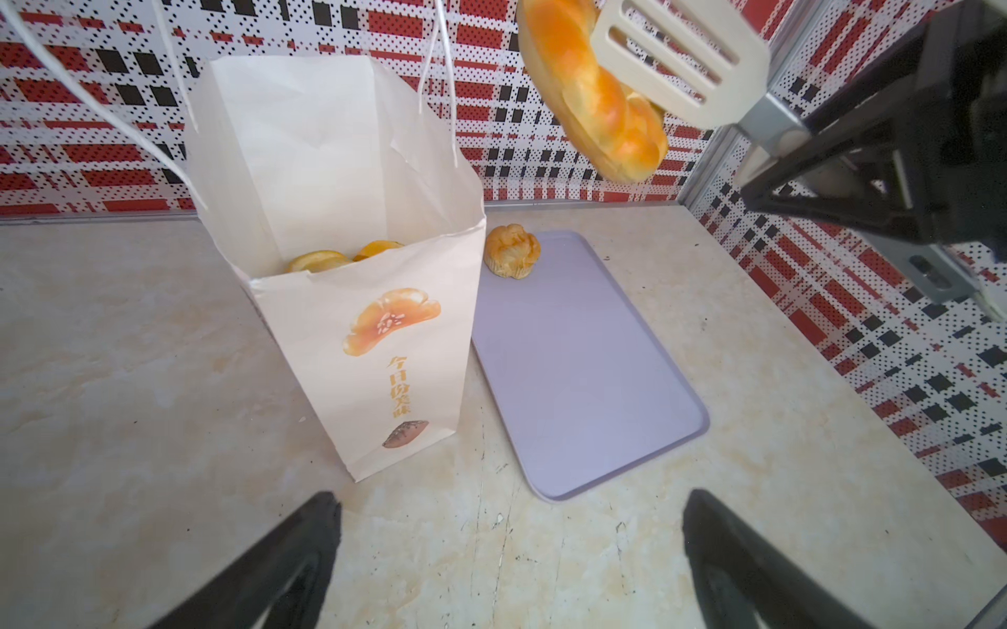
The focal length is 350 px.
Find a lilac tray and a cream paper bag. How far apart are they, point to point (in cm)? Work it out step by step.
Lilac tray: at (599, 404), depth ≈ 44.6 cm
Cream paper bag: at (323, 158), depth ≈ 31.9 cm
Difference in the image plane ≈ 36.9 cm
Depth difference = 44.6 − 31.9 = 12.7 cm
Straight-line distance = √(difference in the image plane² + depth difference²) = √(36.9² + 12.7²) = 39.0 cm
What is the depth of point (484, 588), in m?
0.312
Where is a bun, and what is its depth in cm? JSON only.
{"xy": [613, 123], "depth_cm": 15.5}
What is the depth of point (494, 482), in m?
0.367
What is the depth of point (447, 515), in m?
0.340
